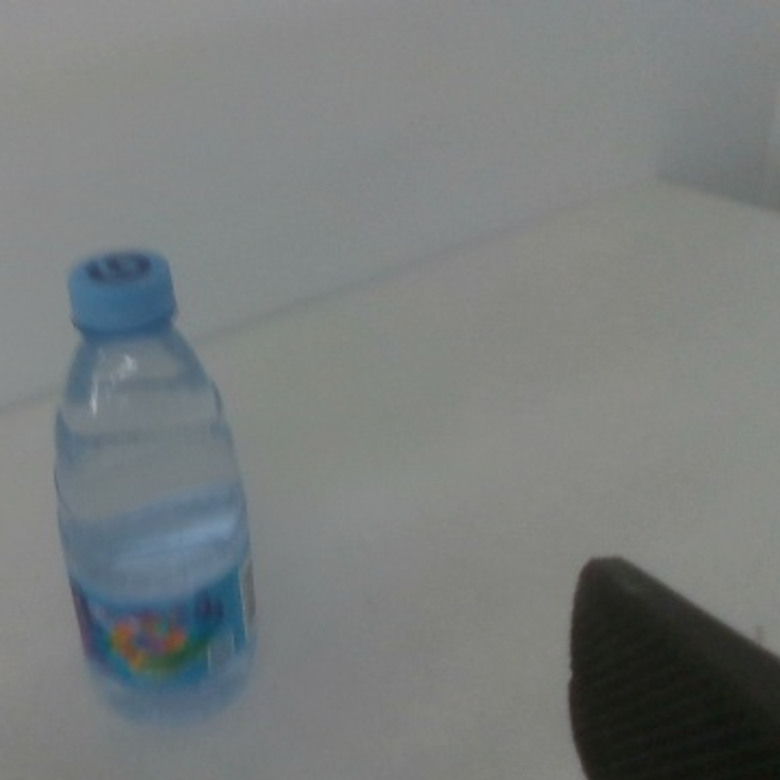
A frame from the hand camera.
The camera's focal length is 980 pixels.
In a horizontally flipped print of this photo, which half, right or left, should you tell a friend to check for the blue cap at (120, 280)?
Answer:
Right
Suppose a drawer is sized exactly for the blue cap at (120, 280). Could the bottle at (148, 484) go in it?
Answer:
No
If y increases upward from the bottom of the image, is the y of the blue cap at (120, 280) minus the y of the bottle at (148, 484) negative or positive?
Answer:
Positive
